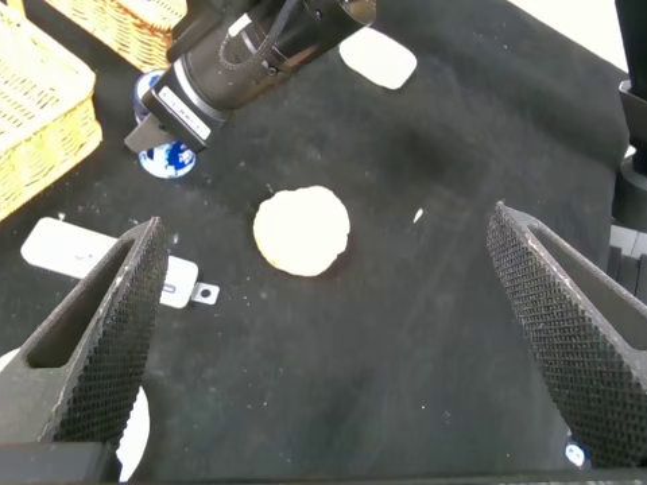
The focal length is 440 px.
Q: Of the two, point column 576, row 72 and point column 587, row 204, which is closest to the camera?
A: Point column 587, row 204
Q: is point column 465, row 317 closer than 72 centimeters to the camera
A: Yes
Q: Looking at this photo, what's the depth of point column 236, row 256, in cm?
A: 36.4 centimeters
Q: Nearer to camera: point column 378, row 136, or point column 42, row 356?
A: Point column 42, row 356
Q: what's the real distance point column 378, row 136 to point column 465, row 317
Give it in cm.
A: 21.0 centimeters
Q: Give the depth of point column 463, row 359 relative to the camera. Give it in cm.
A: 38.1 centimeters
